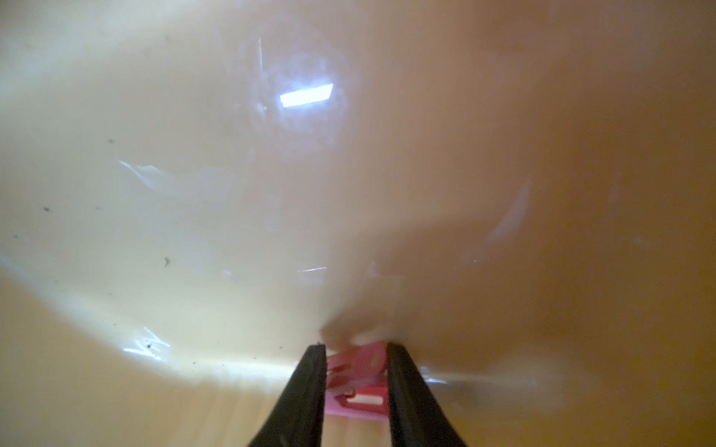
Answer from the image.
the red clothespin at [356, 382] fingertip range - 10 millimeters
